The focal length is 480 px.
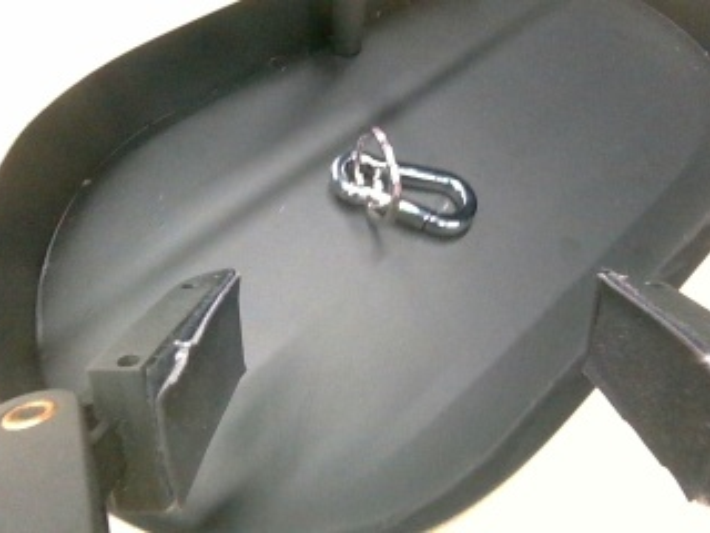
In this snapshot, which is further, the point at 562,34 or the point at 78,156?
the point at 562,34

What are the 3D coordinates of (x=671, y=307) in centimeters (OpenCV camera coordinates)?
(5.2, 0.7, 7.7)

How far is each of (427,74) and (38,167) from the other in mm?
138

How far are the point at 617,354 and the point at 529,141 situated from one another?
0.116m

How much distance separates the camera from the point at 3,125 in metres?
0.163

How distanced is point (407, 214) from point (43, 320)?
0.110m

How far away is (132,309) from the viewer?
13.7 cm

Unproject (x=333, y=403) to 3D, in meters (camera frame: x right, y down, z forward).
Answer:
(-0.006, 0.037, 0.131)

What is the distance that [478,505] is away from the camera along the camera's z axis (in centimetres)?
12.4

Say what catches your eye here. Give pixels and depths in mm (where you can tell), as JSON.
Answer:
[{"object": "silver carabiner", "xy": [416, 200], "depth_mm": 163}, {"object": "black oval tray", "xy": [584, 143], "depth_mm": 184}, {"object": "thin key ring", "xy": [376, 172]}]

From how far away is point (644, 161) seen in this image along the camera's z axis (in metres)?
0.183

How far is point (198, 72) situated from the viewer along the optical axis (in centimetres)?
16.5

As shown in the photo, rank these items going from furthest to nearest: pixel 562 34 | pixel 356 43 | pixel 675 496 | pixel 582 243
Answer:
pixel 562 34 > pixel 356 43 > pixel 582 243 > pixel 675 496

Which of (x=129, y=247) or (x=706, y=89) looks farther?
(x=706, y=89)

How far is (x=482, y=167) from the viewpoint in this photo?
0.173 meters

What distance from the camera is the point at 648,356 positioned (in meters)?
0.077

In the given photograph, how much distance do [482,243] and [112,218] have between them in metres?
0.117

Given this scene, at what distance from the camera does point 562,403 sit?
13.7cm
